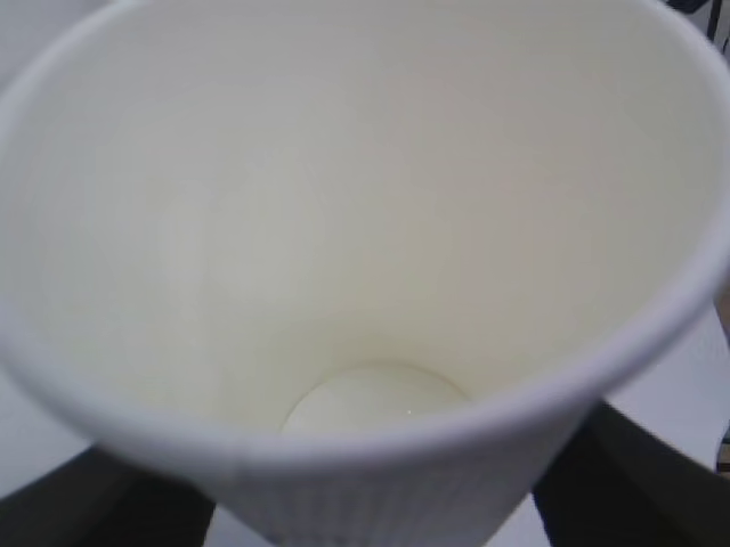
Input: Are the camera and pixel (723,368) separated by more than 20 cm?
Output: yes
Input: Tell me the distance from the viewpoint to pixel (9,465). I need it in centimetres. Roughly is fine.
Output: 23 cm
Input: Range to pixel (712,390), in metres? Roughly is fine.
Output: 0.27 m
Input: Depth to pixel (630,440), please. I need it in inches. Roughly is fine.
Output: 3 in
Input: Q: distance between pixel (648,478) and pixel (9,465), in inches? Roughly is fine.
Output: 10 in
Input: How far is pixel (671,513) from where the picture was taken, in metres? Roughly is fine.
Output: 0.07 m
